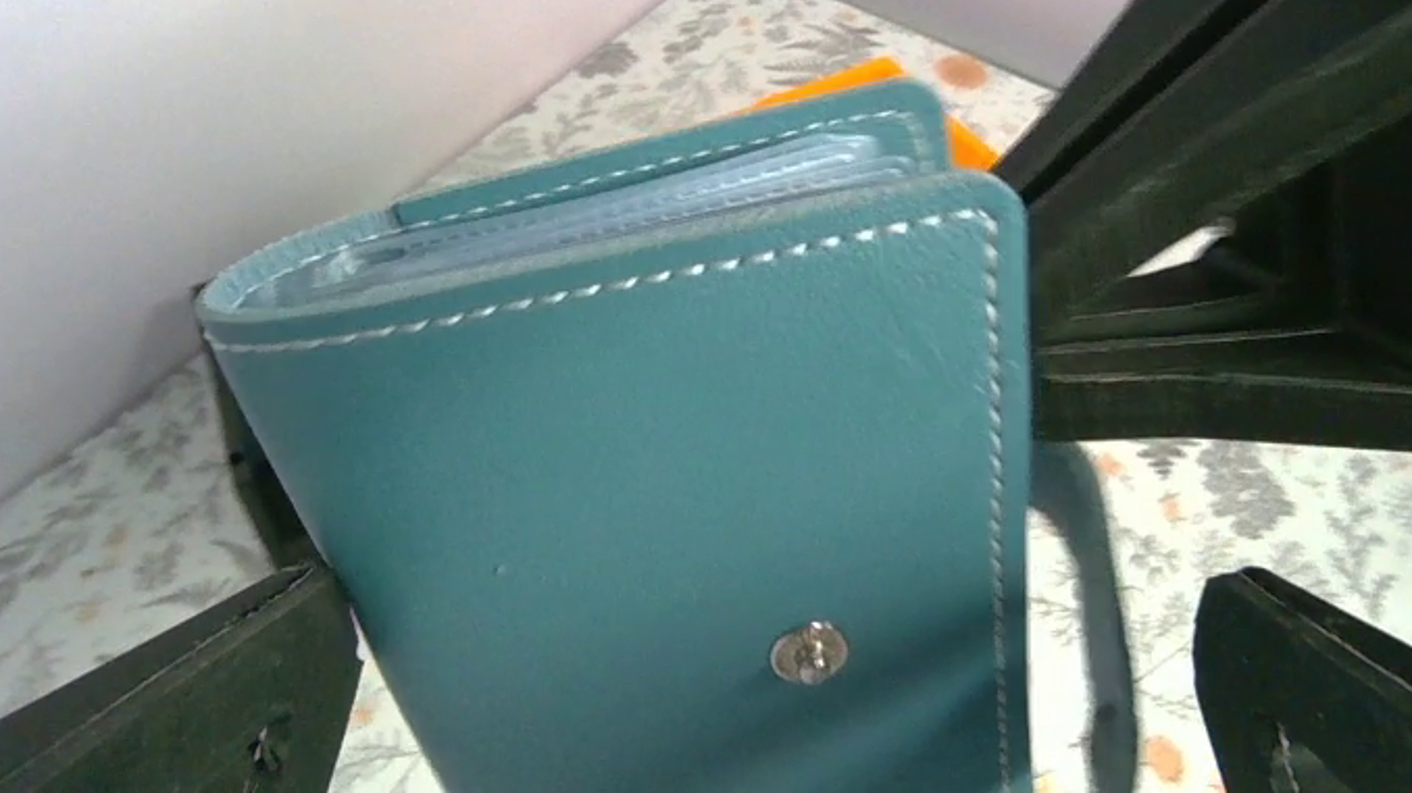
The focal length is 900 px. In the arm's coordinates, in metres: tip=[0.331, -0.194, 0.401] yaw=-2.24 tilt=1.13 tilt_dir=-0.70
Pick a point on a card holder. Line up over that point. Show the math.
Card holder: pixel (642, 433)
Spot straight below the gripper: (776, 616)
Offset right in the image: about -0.014 m
Offset up in the image: about 0.009 m
Image right, in the arm's axes = (cos(yaw), sin(yaw)) = (cos(-2.24), sin(-2.24)) = (-0.620, -0.784)
Image up, in the arm's axes = (-sin(yaw), cos(yaw)) = (0.784, -0.620)
Move = offset right * image right + offset up * image up = -0.014 * (-0.620, -0.784) + 0.009 * (0.784, -0.620) = (0.016, 0.005) m
New position = tip + move = (0.331, -0.194) + (0.016, 0.005) = (0.347, -0.189) m
Distance to move = sqrt(0.016^2 + 0.005^2) = 0.017 m
Lined up already (within 0.02 m)? 0.017 < 0.02, so yes
